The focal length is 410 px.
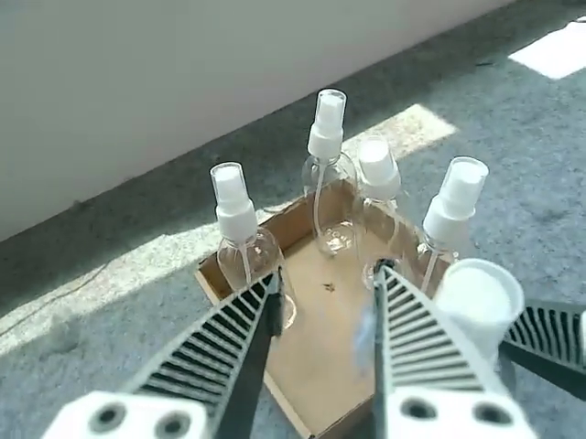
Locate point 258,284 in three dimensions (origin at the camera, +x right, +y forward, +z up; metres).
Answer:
(-0.011, 0.127, -0.020)

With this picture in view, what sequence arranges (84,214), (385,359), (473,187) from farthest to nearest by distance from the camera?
(84,214), (473,187), (385,359)

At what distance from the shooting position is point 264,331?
0.387 feet

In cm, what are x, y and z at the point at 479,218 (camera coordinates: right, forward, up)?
(15.4, 34.2, 0.1)

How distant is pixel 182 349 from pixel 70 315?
31.1 centimetres

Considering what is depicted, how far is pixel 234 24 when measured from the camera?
0.437 m

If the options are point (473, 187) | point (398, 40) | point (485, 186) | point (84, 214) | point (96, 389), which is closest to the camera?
point (473, 187)

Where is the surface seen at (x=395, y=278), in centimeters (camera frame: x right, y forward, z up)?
(3.0, 12.3, -1.8)

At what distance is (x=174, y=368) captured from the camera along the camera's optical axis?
91mm

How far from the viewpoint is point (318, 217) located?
1.072ft

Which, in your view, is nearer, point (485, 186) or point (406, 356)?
point (406, 356)

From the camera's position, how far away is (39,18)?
346mm

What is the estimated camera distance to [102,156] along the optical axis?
44.6cm

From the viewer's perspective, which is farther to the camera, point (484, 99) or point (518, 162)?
point (484, 99)

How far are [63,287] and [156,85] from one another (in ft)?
0.719

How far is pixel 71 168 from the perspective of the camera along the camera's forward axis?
437mm

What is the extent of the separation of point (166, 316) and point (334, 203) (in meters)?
0.164

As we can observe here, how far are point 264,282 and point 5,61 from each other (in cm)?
36.0

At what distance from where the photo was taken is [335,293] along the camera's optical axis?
1.050ft

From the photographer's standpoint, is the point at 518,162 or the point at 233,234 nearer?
the point at 233,234

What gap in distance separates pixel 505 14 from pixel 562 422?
50.3 cm

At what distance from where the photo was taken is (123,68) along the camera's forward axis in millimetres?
405

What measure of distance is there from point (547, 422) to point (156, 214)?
0.357m
